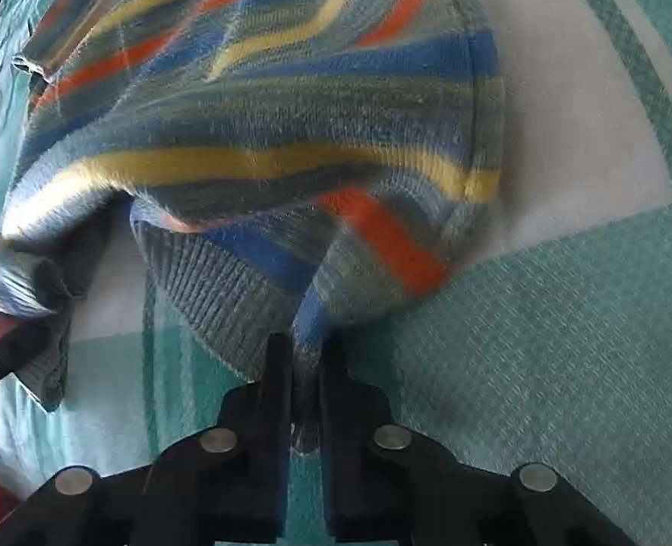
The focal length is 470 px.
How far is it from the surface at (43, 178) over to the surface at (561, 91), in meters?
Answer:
Estimated: 0.181 m.
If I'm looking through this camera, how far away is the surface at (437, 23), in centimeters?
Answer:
About 10.3 cm from the camera.
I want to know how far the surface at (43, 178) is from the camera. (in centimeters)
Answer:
15.7 cm from the camera.
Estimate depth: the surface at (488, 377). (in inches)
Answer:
Around 3.8 in.
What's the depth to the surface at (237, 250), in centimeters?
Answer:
14.1 cm, roughly.
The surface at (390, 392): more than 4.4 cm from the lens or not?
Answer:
yep
